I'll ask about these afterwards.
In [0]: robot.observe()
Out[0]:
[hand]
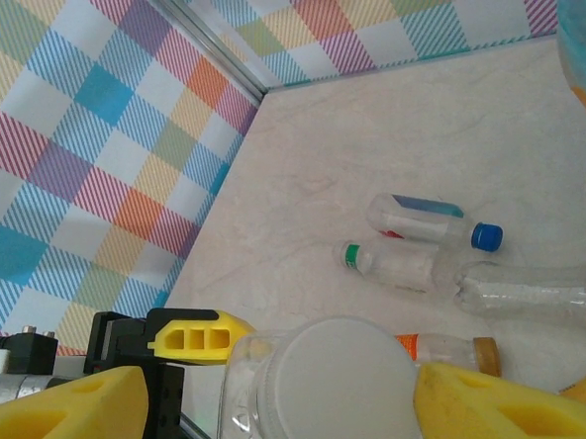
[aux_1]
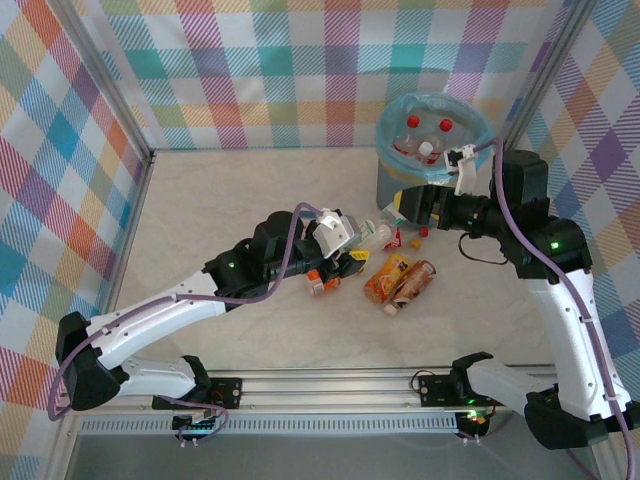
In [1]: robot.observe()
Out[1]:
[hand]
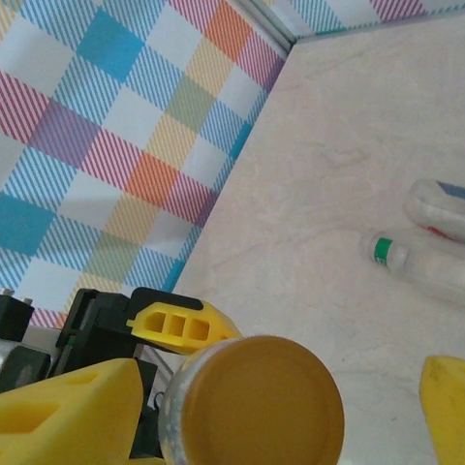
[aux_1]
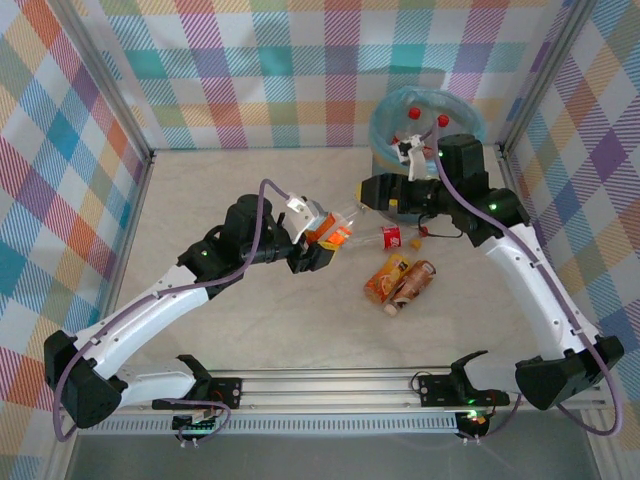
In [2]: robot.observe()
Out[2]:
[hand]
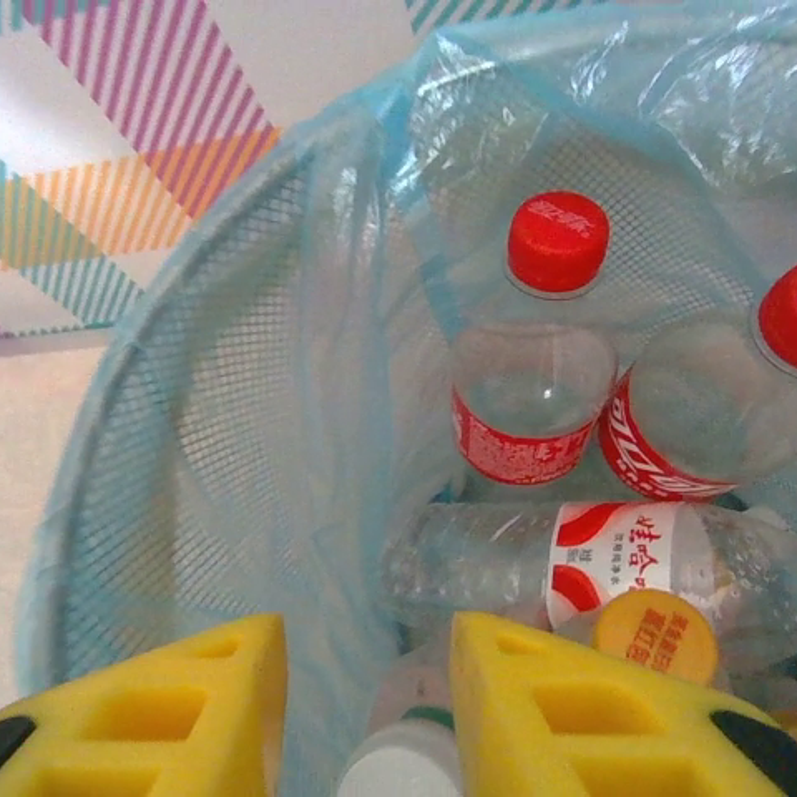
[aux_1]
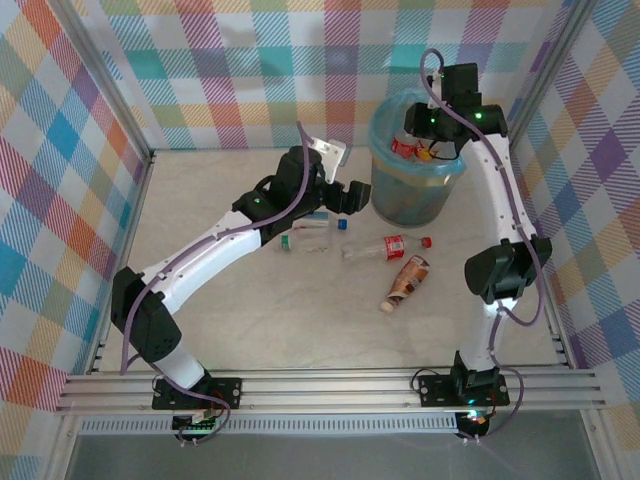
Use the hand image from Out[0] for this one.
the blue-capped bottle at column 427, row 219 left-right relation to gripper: right
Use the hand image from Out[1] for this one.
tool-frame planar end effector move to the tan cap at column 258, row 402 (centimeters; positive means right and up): -0.5, -0.3
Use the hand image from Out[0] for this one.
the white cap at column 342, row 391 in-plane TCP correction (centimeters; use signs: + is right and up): +1.8, -1.6
